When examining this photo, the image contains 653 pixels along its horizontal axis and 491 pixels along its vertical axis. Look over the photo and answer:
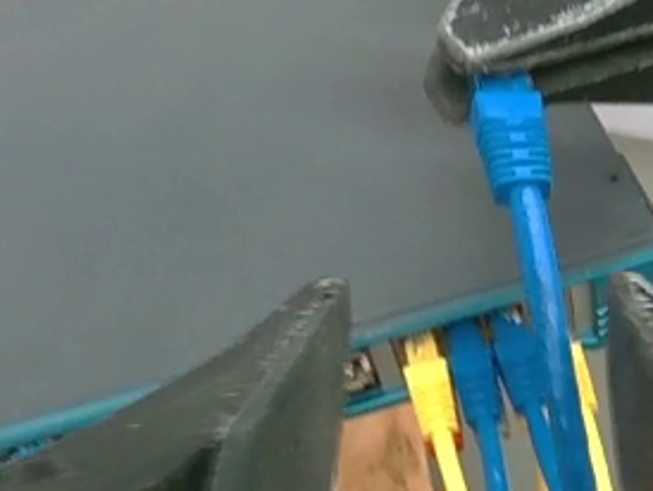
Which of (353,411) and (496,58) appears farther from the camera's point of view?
(353,411)

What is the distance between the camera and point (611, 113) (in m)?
0.823

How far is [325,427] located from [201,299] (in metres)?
0.189

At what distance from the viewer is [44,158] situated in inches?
15.62

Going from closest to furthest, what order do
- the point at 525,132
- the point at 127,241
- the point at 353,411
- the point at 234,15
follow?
the point at 525,132 < the point at 353,411 < the point at 127,241 < the point at 234,15

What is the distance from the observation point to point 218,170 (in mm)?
361

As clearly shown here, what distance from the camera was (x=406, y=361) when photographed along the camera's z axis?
29.9 centimetres

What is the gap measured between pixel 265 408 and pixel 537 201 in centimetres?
8.8

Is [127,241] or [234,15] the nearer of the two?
[127,241]

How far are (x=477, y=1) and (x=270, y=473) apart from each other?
12.1 cm

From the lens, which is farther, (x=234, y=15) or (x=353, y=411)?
(x=234, y=15)

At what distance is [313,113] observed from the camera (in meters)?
0.372

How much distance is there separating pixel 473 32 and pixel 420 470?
1.481ft

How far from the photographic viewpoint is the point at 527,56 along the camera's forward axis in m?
0.183

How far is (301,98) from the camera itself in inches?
15.01

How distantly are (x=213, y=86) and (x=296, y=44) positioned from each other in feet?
0.135

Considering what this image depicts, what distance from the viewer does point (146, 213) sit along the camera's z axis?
354mm

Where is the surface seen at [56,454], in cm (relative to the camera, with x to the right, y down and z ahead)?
(-2.3, 1.8, 8.6)

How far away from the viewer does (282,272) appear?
31.5 centimetres

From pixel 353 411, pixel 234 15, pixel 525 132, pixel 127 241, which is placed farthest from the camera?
pixel 234 15

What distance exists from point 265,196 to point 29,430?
0.108 meters

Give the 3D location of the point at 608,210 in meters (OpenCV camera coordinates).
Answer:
(0.092, -0.011, 0.295)

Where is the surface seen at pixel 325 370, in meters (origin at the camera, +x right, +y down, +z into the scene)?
(0.000, 0.017, 0.130)
